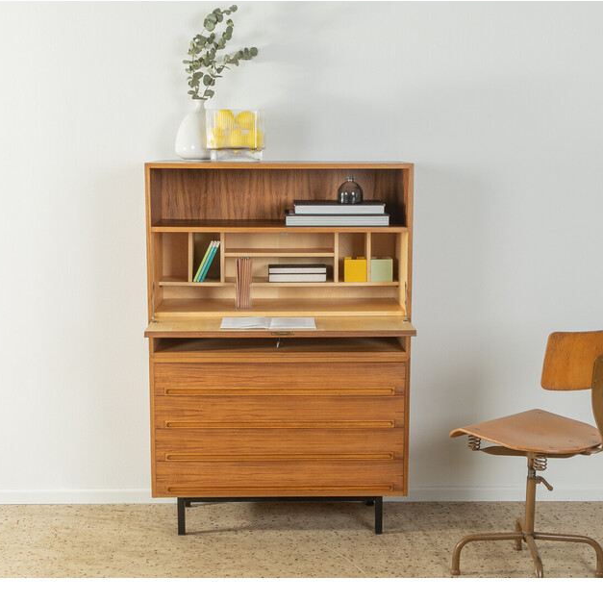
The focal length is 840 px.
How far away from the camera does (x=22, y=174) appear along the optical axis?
3.99 metres

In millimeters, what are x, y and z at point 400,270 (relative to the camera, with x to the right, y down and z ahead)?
(467, -145, 3986)

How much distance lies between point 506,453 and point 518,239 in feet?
3.61

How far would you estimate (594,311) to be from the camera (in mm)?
4188

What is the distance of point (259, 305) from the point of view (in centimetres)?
404

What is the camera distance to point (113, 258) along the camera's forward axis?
4.08 metres

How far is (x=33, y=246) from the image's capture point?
405 centimetres

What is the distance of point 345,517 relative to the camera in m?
4.02

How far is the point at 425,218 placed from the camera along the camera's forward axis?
13.5ft

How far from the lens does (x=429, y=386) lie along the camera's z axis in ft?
13.9

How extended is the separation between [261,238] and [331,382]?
2.70 feet

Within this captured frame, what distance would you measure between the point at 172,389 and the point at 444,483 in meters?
1.51

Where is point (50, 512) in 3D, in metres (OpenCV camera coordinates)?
(-1.23, 1.03, 4.10)

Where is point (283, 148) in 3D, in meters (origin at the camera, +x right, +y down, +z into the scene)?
(-0.09, -0.74, 4.04)

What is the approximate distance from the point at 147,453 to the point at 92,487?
1.06 feet

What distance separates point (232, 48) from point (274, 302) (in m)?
1.22

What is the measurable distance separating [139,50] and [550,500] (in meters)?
2.99

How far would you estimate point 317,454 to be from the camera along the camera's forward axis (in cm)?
376

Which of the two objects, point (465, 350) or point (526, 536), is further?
point (465, 350)
